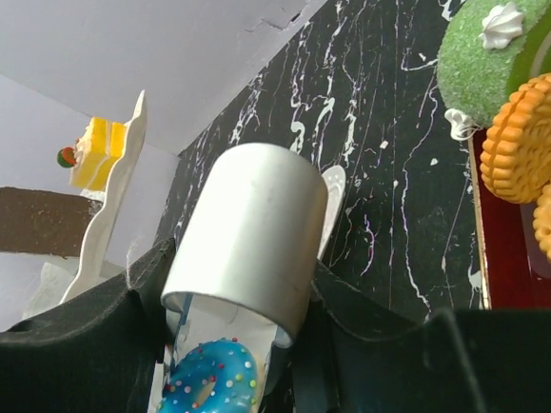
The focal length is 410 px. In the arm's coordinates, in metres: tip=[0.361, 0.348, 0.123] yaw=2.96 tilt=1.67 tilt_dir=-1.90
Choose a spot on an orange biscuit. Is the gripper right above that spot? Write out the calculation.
Orange biscuit: pixel (534, 142)
Going straight down, the gripper lands at: (430, 335)
Error right in the picture ≈ 0.086 m
Error up in the picture ≈ 0.015 m
Picture right, in the arm's axes = (cos(yaw), sin(yaw)) = (cos(2.96), sin(2.96)) = (-0.984, 0.181)
Picture up, in the arm's axes = (-sin(yaw), cos(yaw)) = (-0.181, -0.984)
Move = error right × picture right + error up × picture up = 0.086 × (-0.984, 0.181) + 0.015 × (-0.181, -0.984) = (-0.087, 0.001) m
New position = tip + move = (0.361, 0.348) + (-0.087, 0.001) = (0.274, 0.349) m
Distance to move = √((-0.087)² + 0.001²) = 0.087 m
Lined up (within 0.02 m)? 0.087 ≥ 0.02, so no
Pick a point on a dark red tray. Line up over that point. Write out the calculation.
Dark red tray: pixel (515, 286)
Going straight down, the gripper lands at: (430, 335)
Error right in the picture ≈ 0.046 m
Error up in the picture ≈ -0.009 m (as if seen from straight overhead; perspective puts the point's pixel above the landing spot)
Picture right, in the arm's axes = (cos(yaw), sin(yaw)) = (cos(2.96), sin(2.96)) = (-0.984, 0.181)
Picture up, in the arm's axes = (-sin(yaw), cos(yaw)) = (-0.181, -0.984)
Move = error right × picture right + error up × picture up = 0.046 × (-0.984, 0.181) + (-0.009) × (-0.181, -0.984) = (-0.044, 0.017) m
New position = tip + move = (0.361, 0.348) + (-0.044, 0.017) = (0.317, 0.365) m
Distance to move = √((-0.044)² + 0.017²) = 0.047 m
Lined up already (within 0.02 m)? 0.047 ≥ 0.02, so no
